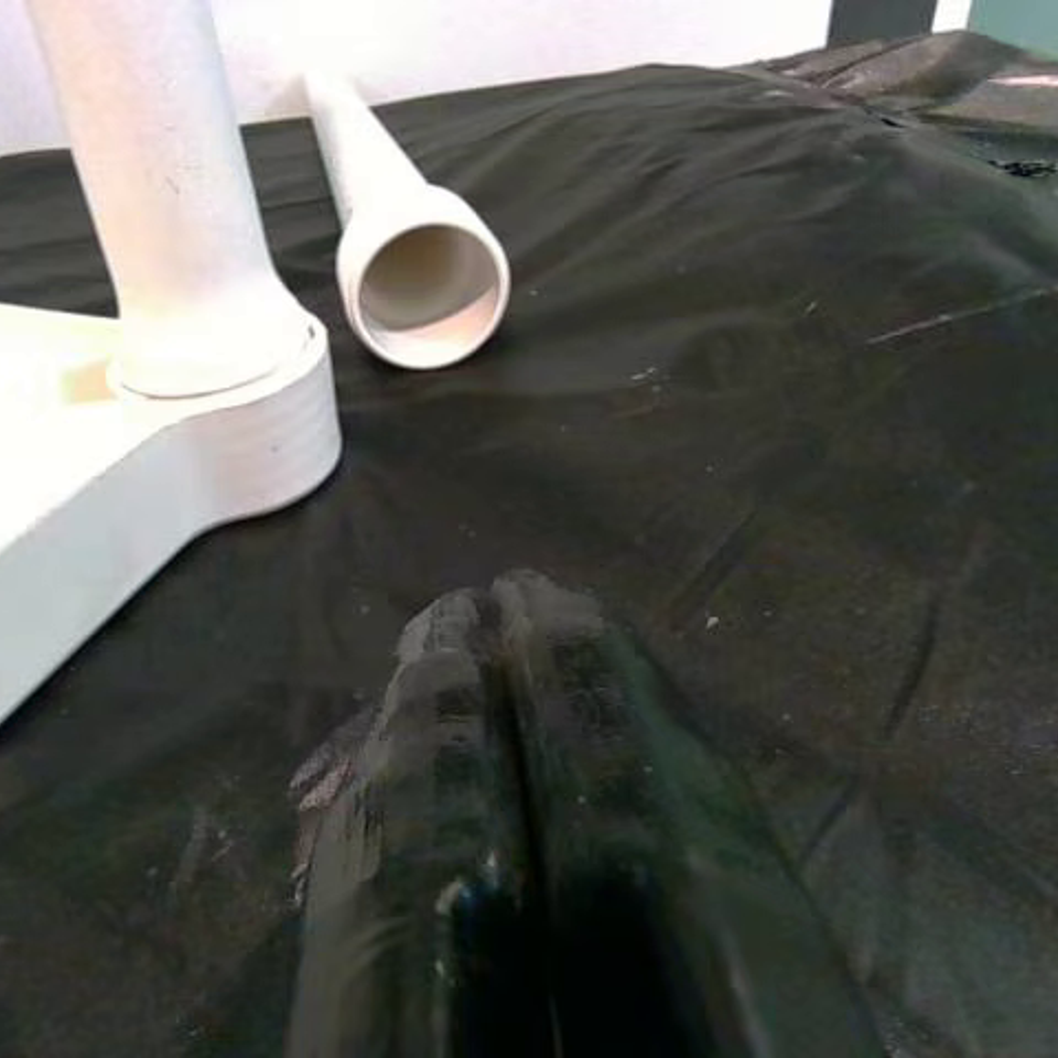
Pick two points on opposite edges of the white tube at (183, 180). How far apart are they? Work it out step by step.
Physical size ≈ 3.3 cm
Edges: (88, 204), (244, 166)
Size in pixels = √((244 − 88)² + (204 − 166)²) = 161 px
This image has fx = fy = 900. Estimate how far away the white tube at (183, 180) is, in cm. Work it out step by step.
Distance from the camera = focal length × physical size ÷ size in pixels = 900 × 3.3 ÷ 161 = 18.4 cm
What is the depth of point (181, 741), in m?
0.169
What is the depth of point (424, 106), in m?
0.537
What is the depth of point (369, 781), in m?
0.065
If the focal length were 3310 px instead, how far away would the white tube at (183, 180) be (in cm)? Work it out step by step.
Distance from the camera = focal length × physical size ÷ size in pixels = 3310 × 3.3 ÷ 161 = 67.8 cm
